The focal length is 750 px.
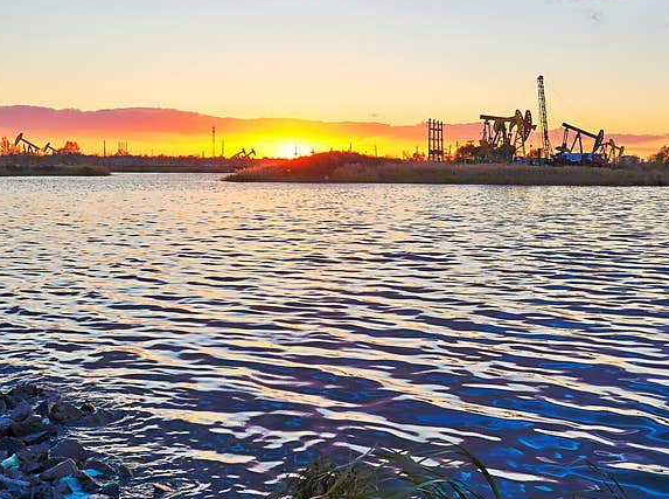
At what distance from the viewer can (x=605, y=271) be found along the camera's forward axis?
25.7 metres

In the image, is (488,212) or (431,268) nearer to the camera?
(431,268)

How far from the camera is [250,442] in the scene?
10.5 metres

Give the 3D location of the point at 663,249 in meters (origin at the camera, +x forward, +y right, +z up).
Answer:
(32.10, 14.39, -0.01)

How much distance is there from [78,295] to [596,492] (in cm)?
1713

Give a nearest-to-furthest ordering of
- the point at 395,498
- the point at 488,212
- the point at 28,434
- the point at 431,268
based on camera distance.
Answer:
the point at 395,498 → the point at 28,434 → the point at 431,268 → the point at 488,212

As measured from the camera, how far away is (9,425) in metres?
11.0

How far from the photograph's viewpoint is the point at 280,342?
16.0 m

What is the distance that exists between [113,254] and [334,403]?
22.3 metres

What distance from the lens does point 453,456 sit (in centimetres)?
983

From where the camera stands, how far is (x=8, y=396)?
40.6 feet

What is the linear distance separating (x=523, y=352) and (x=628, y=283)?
10.0 meters

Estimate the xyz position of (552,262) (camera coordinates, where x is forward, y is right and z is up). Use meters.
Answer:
(28.32, 8.34, -0.49)

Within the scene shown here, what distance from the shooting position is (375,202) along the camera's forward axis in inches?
2888

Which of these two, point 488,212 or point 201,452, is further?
point 488,212

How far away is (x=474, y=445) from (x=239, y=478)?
10.2 feet

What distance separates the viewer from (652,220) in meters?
49.5

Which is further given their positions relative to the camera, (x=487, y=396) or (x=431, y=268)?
(x=431, y=268)

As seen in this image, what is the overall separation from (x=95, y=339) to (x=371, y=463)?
371 inches

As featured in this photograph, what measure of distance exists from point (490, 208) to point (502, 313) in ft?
154

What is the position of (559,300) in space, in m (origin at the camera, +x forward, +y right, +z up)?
(20.04, 6.09, -1.39)

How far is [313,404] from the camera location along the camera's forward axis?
39.1 ft

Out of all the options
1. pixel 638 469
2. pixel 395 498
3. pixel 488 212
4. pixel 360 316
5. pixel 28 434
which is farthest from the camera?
pixel 488 212
